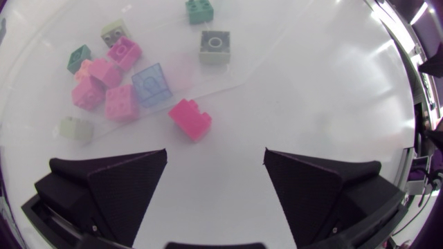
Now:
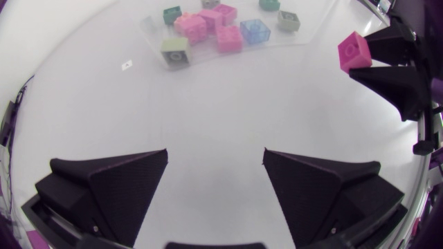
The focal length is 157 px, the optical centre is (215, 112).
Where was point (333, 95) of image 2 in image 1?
hidden
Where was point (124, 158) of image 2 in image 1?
on the gripper
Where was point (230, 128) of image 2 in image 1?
hidden
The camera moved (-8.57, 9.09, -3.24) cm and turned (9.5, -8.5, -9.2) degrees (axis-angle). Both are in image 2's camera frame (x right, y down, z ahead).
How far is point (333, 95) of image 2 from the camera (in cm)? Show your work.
Same point in image 1: hidden, so can't triangulate
Depth ≈ 16.4 cm
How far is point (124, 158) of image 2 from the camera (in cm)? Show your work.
Same point in image 1: it moves with the camera, so can't triangulate
Depth ≈ 6.4 cm
